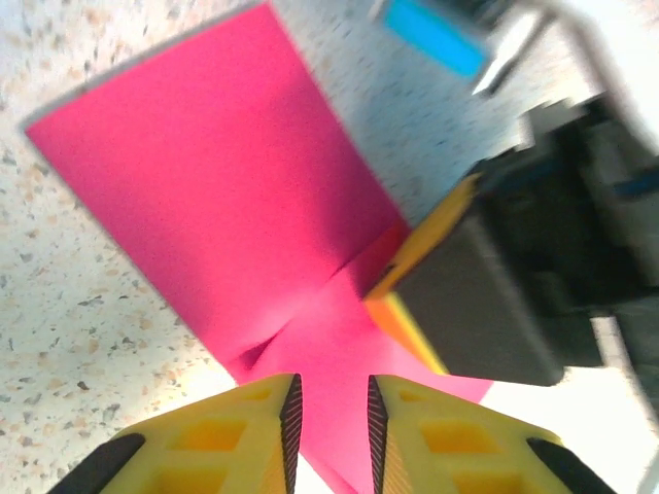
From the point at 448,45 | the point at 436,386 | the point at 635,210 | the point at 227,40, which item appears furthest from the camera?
the point at 436,386

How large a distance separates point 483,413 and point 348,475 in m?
0.108

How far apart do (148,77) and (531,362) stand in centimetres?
15.3

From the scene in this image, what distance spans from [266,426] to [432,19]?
0.094 meters

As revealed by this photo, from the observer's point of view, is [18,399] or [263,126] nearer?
[18,399]

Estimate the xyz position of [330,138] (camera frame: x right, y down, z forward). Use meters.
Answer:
(0.000, -0.044, 0.163)

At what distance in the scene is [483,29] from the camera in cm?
9.0

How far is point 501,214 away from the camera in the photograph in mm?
108

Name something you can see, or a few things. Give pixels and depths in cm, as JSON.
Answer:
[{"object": "pink sheet", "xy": [207, 185], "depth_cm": 14.3}]

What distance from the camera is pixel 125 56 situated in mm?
135

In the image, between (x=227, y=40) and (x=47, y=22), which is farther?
(x=227, y=40)

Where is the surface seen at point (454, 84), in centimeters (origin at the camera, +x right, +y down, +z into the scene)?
(6.0, -7.7, 19.0)

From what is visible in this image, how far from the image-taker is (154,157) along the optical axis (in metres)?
0.136

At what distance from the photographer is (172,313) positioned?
0.444ft

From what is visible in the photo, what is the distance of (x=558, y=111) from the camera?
129 mm

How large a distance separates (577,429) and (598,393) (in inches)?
0.97

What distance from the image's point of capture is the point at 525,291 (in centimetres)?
10.9

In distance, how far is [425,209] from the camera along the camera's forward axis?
0.179 metres
